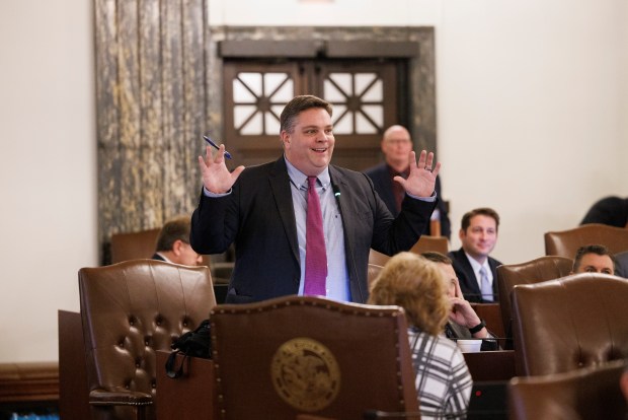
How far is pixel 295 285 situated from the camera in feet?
25.7

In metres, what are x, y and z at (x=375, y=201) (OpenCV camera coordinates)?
(0.23, -0.03, 8.48)

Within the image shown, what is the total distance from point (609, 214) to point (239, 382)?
33.1 ft

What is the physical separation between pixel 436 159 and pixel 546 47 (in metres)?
1.25

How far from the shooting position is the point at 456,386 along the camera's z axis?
237 inches

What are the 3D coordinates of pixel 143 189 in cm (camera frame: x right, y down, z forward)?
(-125, -15, 1645)

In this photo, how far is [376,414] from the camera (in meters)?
5.57

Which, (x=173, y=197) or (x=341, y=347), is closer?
(x=341, y=347)

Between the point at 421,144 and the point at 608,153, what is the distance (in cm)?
165

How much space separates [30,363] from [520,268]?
19.7 feet

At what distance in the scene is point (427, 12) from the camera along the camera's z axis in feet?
56.9

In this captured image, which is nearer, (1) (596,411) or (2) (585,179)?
(1) (596,411)

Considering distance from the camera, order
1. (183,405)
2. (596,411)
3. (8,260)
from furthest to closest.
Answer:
(8,260) > (183,405) > (596,411)

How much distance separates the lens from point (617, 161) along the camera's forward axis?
710 inches

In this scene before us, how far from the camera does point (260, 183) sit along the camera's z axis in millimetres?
8156

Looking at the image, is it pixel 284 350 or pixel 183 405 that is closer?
pixel 284 350

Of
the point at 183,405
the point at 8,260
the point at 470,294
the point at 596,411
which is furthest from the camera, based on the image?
the point at 8,260

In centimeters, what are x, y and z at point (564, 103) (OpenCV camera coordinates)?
(199, -84, 1786)

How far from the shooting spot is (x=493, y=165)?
57.9 ft

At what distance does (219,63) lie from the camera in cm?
1681

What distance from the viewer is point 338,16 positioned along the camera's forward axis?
675 inches

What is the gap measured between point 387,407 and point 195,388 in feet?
5.49

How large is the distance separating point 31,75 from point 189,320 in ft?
23.8
